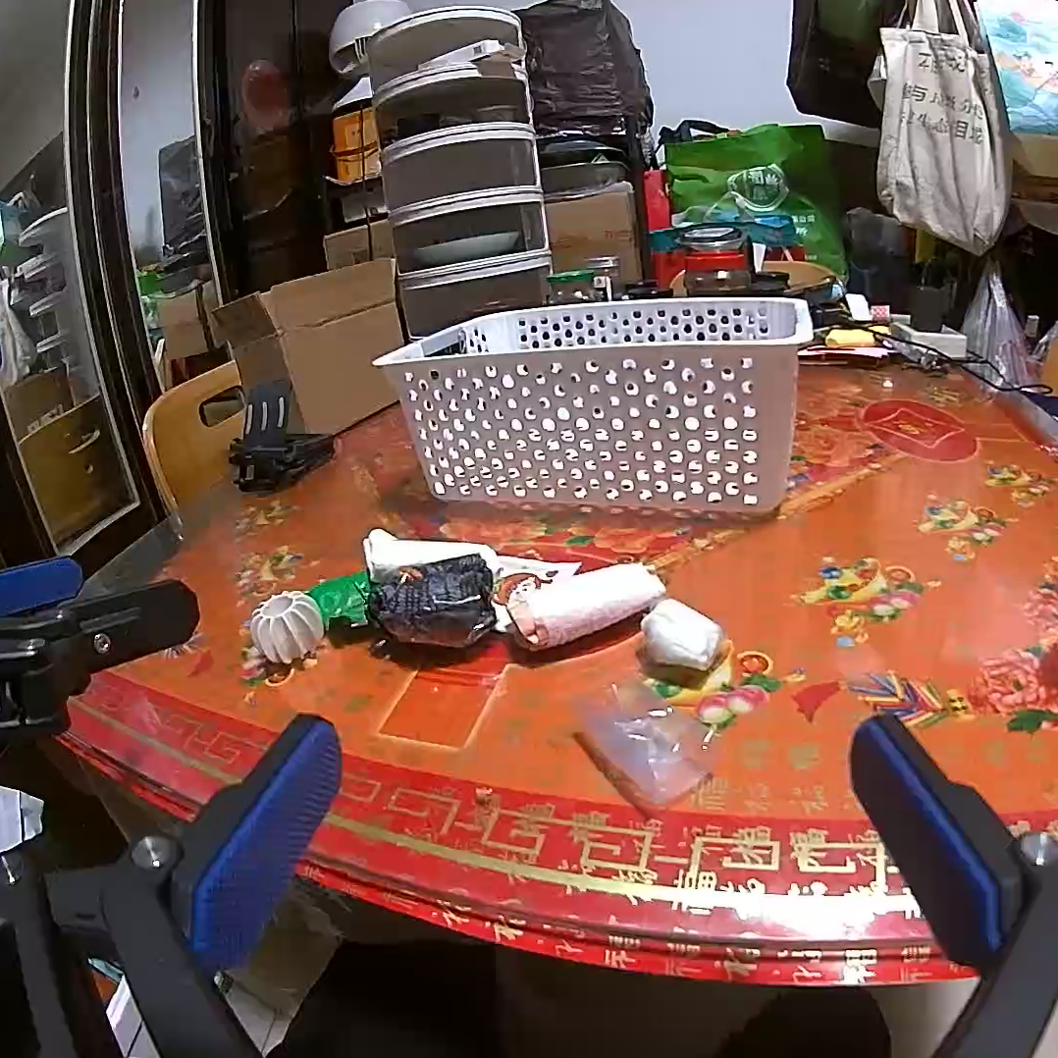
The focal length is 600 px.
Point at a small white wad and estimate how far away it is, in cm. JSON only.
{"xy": [682, 635], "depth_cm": 27.0}
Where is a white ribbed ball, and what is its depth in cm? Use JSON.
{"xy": [287, 625], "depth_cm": 29.6}
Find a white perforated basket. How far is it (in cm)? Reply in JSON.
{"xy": [604, 408], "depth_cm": 36.7}
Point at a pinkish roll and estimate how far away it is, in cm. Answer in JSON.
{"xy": [589, 606], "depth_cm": 29.5}
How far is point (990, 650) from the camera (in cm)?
25.7
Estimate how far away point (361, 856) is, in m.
0.204
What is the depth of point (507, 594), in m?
0.335
